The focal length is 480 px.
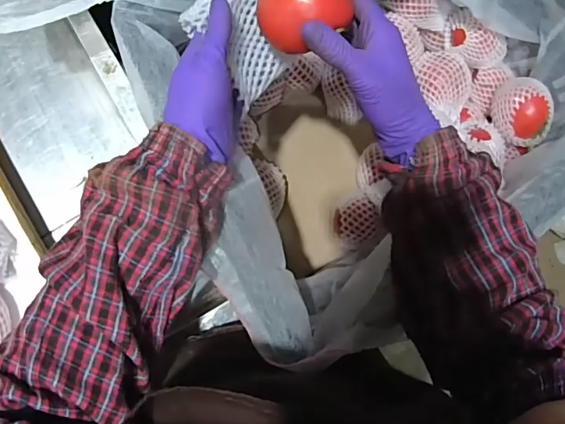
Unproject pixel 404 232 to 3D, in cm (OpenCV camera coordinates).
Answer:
(9.1, 1.6, 35.0)

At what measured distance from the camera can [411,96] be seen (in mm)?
336

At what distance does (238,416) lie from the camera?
0.801 feet

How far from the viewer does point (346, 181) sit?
660 mm

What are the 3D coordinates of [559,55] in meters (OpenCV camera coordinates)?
(0.350, -0.184, 0.499)

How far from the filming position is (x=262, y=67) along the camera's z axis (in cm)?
38.3

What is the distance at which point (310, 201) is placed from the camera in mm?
643

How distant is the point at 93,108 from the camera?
48.5cm

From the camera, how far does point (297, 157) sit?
64.3 cm

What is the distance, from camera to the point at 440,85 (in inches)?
22.26

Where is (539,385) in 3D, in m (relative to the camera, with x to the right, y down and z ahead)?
(0.171, 0.114, 0.268)

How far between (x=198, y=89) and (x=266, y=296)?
0.156 m

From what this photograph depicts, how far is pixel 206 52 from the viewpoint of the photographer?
0.307m
